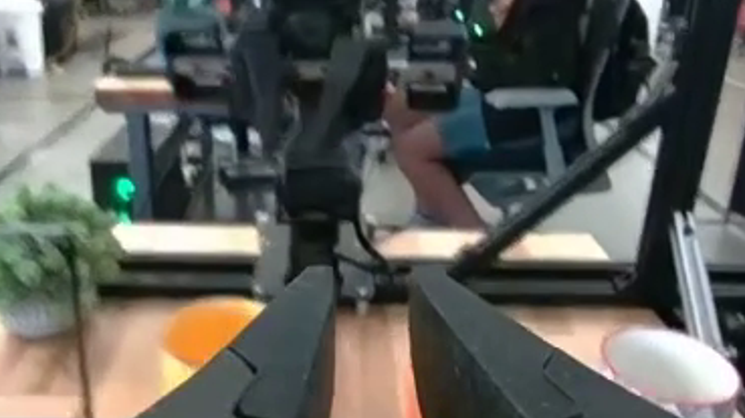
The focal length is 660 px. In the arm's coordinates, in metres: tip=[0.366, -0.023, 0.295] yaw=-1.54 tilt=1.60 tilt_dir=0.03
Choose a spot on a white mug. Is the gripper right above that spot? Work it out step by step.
White mug: at (661, 362)
Spot straight below the gripper: below the picture
Gap right in the picture ~ 0.223 m
Gap up in the picture ~ 0.283 m
Picture right, in the arm's axes = (cos(yaw), sin(yaw)) = (cos(-1.54), sin(-1.54)) = (0.031, -1.000)
Picture up, in the arm's axes = (-sin(yaw), cos(yaw)) = (1.000, 0.031)
Move = gap right * picture right + gap up * picture up = 0.223 * (0.031, -1.000) + 0.283 * (1.000, 0.031) = (0.290, -0.214) m
Target = tip + move = (0.366, -0.023) + (0.290, -0.214) = (0.656, -0.237) m
Distance to move = sqrt(0.290**2 + (-0.214)**2) = 0.360 m
Lined up (within 0.02 m)? 0.360 >= 0.02, so no
